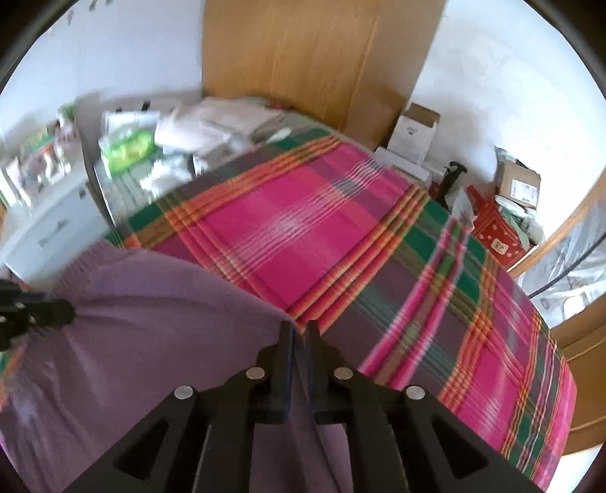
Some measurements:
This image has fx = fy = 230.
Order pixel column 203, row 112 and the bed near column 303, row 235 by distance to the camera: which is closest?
Should be the bed near column 303, row 235.

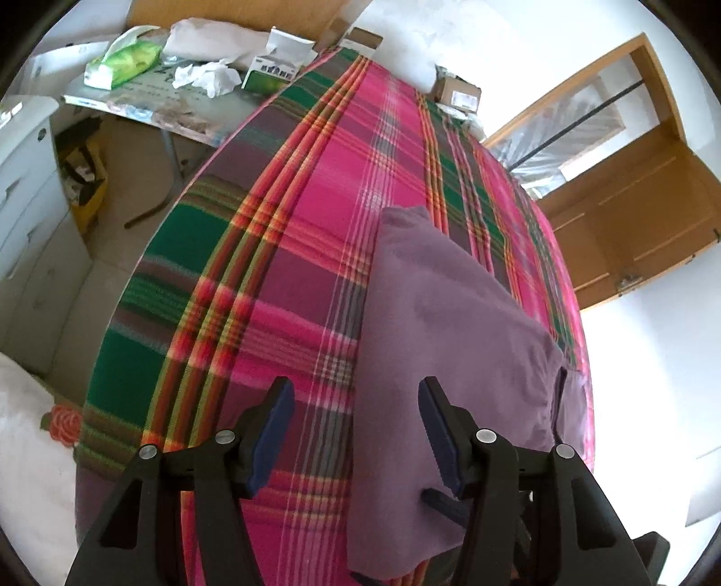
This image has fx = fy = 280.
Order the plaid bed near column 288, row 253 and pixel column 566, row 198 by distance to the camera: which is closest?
Should be the plaid bed near column 288, row 253.

